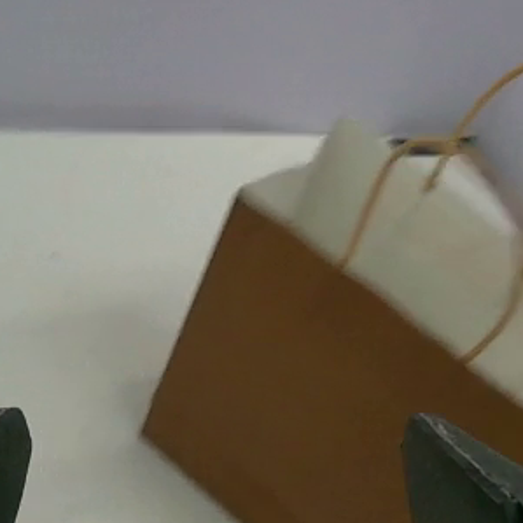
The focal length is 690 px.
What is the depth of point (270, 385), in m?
0.420
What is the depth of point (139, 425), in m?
0.553
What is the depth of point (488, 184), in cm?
92.7
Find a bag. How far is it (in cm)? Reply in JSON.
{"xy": [320, 422], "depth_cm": 41.1}
